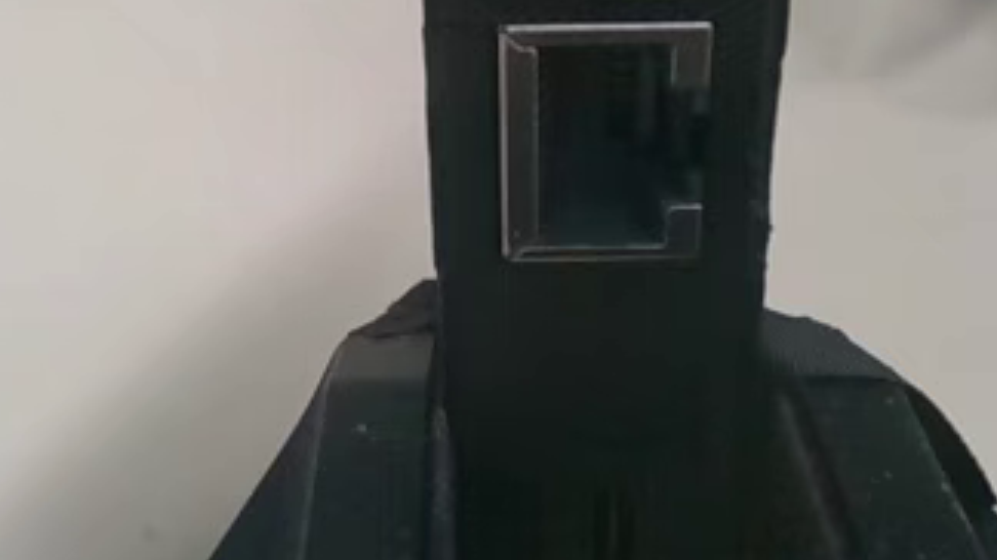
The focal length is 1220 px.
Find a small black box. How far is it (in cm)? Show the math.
Pixel: (604, 229)
Edges: (435, 238), (767, 238)
Size in the image = 767 - 435 = 332 px
Real size ≈ 2.0 cm
Distance from the camera = focal length * real size / size in the image = 1220 * 2.0 / 332 = 7.3 cm
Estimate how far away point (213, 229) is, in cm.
19.3
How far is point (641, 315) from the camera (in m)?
0.076
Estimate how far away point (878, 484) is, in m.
0.069
